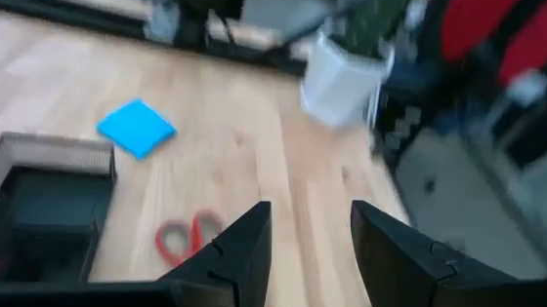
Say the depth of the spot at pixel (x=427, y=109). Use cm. 75 cm.
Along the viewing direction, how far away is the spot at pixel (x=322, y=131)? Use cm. 57 cm.
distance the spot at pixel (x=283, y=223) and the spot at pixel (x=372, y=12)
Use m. 0.33 m.
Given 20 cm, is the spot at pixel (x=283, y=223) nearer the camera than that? Nope.
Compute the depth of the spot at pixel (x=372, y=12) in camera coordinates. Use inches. 18 in.
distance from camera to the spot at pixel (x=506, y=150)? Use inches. 83 in.
